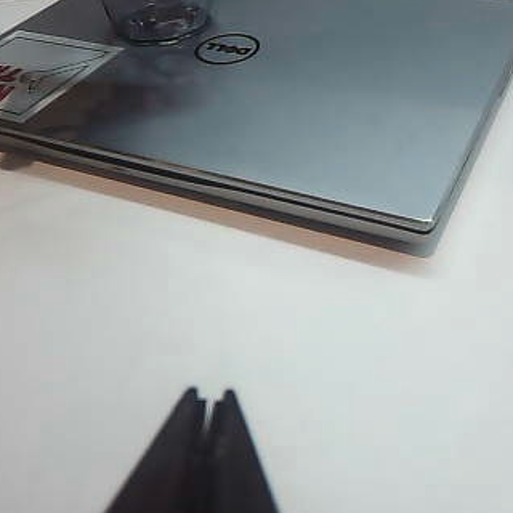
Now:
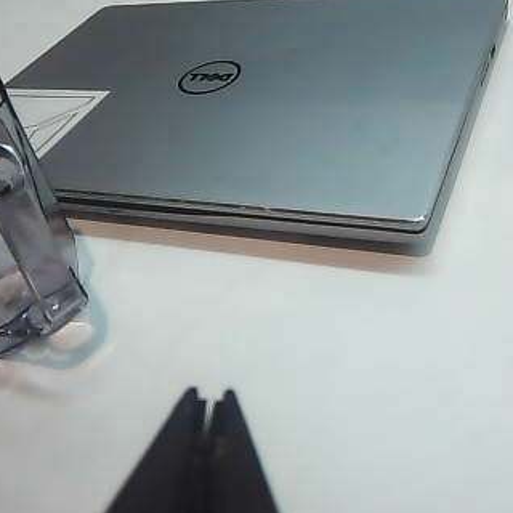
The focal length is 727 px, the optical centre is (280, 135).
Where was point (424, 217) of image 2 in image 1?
[432, 218]
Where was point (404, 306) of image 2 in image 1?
[403, 304]
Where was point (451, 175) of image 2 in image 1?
[462, 181]
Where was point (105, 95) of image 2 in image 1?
[118, 51]
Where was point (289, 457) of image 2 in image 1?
[273, 438]
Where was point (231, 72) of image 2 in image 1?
[250, 47]
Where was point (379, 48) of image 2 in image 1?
[401, 45]
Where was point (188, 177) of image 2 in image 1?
[197, 145]
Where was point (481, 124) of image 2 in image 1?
[496, 134]
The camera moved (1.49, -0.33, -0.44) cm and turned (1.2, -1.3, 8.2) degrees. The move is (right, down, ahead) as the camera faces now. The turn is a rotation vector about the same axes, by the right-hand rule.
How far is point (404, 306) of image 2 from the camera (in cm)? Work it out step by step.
Match in image 1: (403, 304)
Lens distortion: small
Corrected for the turn = (403, 304) rotated by (-1.2, 1.3, -8.2) degrees = (445, 300)
Disparity in x = 445 - 404 = 41 px
Pixels from centre = 445 - 280 = 165 px
Depth = (focal length * move right - pixels from centre * move ahead) / disparity = (727 * 1.49 - 165 * (-0.44)) / 41 = (1083.23 - (-72.6)) / 41 = 1155.83 / 41 = 28.2 cm
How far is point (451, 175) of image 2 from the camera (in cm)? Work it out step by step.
Match in image 1: (462, 181)
Lens distortion: small
Corrected for the turn = (462, 181) rotated by (-1.2, 1.3, -8.2) degrees = (486, 169)
Disparity in x = 486 - 451 = 35 px
Pixels from centre = 486 - 280 = 206 px
Depth = (focal length * move right - pixels from centre * move ahead) / disparity = (727 * 1.49 - 206 * (-0.44)) / 35 = (1083.23 - (-90.64)) / 35 = 1173.87 / 35 = 33.5 cm
